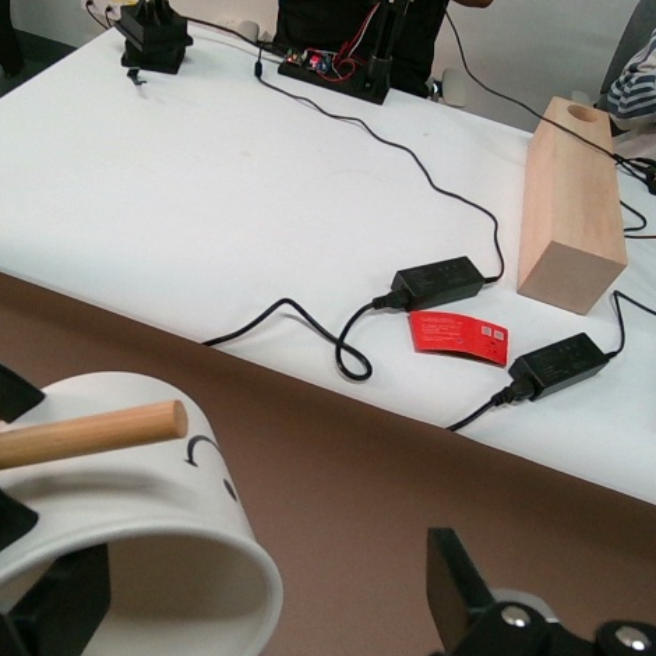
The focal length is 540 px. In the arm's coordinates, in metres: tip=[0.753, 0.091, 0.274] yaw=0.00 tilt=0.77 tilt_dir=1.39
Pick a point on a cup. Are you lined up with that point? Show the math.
Cup: at (196, 586)
Going straight down, the gripper lands at: (270, 542)
Error right in the image ≈ -0.022 m
Error up in the image ≈ -0.004 m
Image right, in the arm's axes = (cos(yaw), sin(yaw)) = (cos(0.00), sin(0.00)) = (1.000, 0.000)
Image up, in the arm's axes = (-sin(yaw), cos(yaw)) = (0.000, 1.000)
Move = error right · image right + error up · image up = -0.022 · (1.000, 0.000) + (-0.004) · (0.000, 1.000) = (-0.022, -0.004) m
New position = tip + move = (0.753, 0.091) + (-0.022, -0.004) = (0.731, 0.087) m
Length of the move = √((-0.022)² + (-0.004)²) = 0.022 m
Lined up (within 0.02 m)? 0.022 ≥ 0.02, so no
